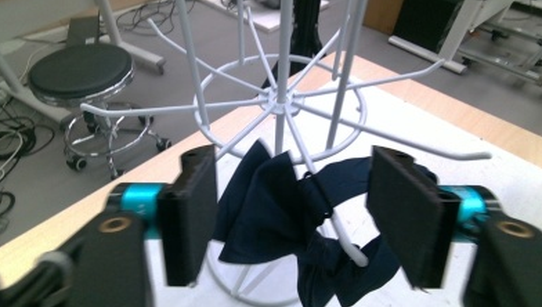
(1) Depth comparison between the dark blue fabric bow at (x=275, y=216) and point (x=480, y=80): which is farther?
Solution: point (x=480, y=80)
(2) Which would the camera see as farther away: point (x=83, y=151) or point (x=490, y=80)?
Solution: point (x=490, y=80)
(3) I'd like to know the distance between the dark blue fabric bow at (x=275, y=216) and point (x=480, y=80). Give it in feet. Digits only.
Solution: 7.0
(4) depth from camera for point (x=499, y=162)
Give it in feet. Digits only.
Solution: 1.4
(5) Need to know if point (x=85, y=31) is further from the camera than point (x=29, y=133).
Solution: yes
(6) What's the distance to point (x=140, y=40) from the camera position in feet? Digits only.
Solution: 6.4
